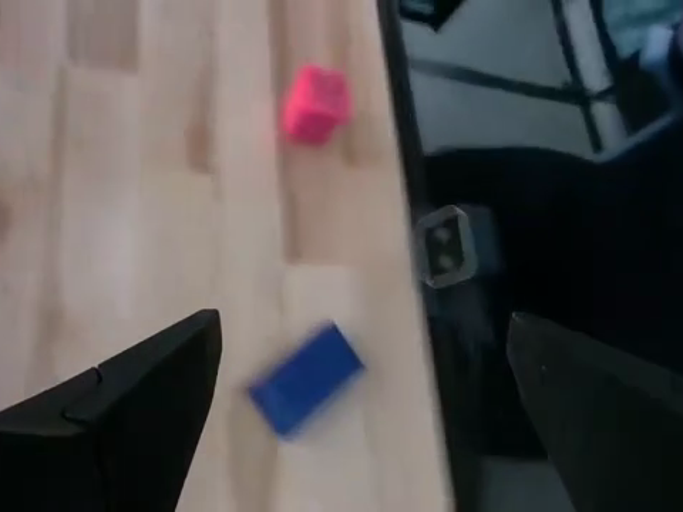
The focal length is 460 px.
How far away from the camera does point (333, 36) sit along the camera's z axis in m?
0.357

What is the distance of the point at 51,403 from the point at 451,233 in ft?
0.843

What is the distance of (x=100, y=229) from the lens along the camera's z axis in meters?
0.246

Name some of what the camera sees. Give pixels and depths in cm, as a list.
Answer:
- pink block (313, 104): 28.1 cm

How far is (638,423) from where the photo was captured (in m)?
0.070

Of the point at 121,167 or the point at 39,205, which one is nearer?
the point at 39,205

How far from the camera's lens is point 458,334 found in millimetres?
304

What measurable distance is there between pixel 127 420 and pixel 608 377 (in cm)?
7.5

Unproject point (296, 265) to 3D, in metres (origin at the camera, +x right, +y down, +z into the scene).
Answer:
(-0.028, 0.006, 0.288)

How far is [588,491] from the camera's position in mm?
81

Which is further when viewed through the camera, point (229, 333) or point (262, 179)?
point (262, 179)

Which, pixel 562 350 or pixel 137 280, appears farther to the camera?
pixel 137 280

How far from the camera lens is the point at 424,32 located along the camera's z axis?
390 millimetres

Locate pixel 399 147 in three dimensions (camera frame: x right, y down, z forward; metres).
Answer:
(0.043, -0.082, 0.351)

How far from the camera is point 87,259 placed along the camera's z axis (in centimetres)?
23.9

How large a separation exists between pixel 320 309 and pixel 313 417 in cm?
6.4

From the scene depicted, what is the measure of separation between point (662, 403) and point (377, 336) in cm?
23.4

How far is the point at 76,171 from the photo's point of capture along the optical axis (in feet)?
0.817
